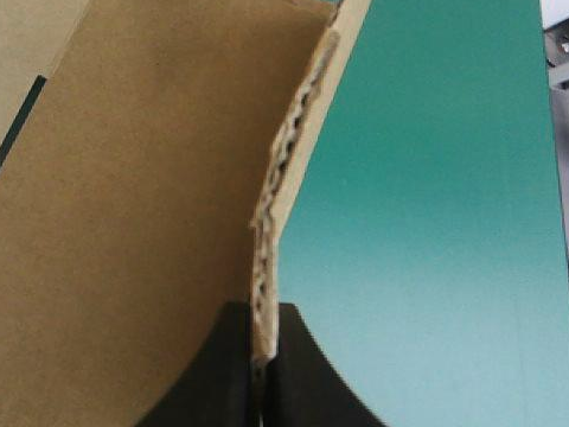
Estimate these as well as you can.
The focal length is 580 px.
Question: What's the depth of pixel (x=478, y=275) in this frame?
Answer: 353 mm.

Question: Which has the larger depth value, pixel (x=280, y=358) or pixel (x=323, y=254)?
Answer: Pixel (x=323, y=254).

Question: Distance between pixel (x=323, y=254) and pixel (x=430, y=0) please
Answer: 177 mm.

Question: Report the depth difference of pixel (x=430, y=0) with respect to pixel (x=213, y=420).
Answer: 281 mm.

Question: Q: distance between pixel (x=392, y=407) and pixel (x=280, y=358)?
Answer: 228 mm.

